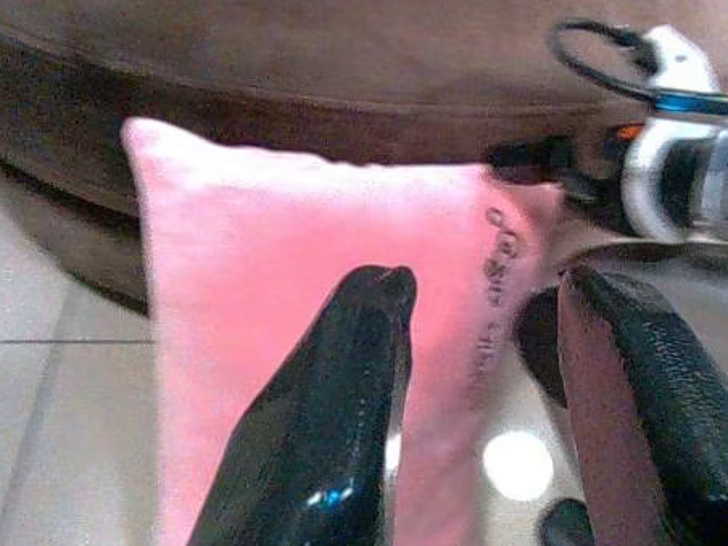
Between the spot at pixel (66, 408) and the spot at pixel (256, 414), the one closer to the camera is the spot at pixel (256, 414).
The estimated depth of the spot at pixel (237, 384) from the camera is 404 mm.
From where the picture was taken, the spot at pixel (210, 335) is about 404 mm away.
The spot at pixel (210, 335) and the spot at pixel (229, 250) sit about 57 mm from each other.
